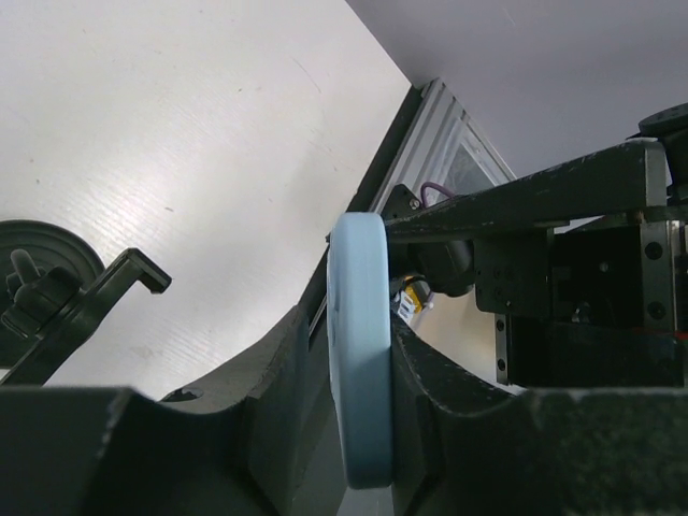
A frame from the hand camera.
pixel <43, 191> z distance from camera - 13.1 inches
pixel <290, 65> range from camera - 19.3 inches
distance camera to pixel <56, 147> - 13.4 inches
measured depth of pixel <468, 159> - 27.3 inches
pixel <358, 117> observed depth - 21.8 inches
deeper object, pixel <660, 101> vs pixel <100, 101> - Pixel <660, 101>
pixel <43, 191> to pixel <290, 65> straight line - 11.6 inches
